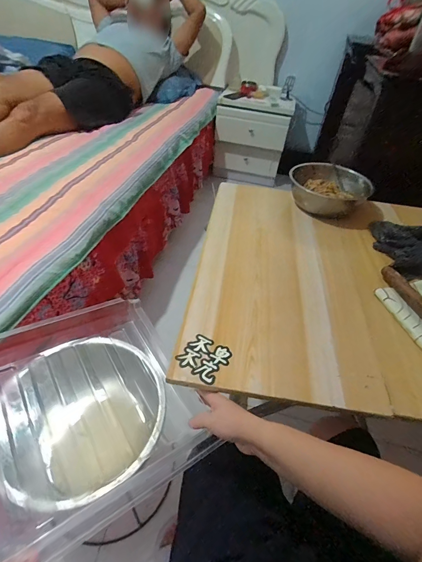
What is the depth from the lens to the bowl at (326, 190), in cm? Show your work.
Opposite edges: (291, 189), (373, 189)
True span across the view ~ 24.7 cm
Apparent span = 373 - 291 = 82 px
Focal length ~ 300 px
Distance = focal length * true span / apparent span = 300 * 24.7 / 82 = 90.4 cm
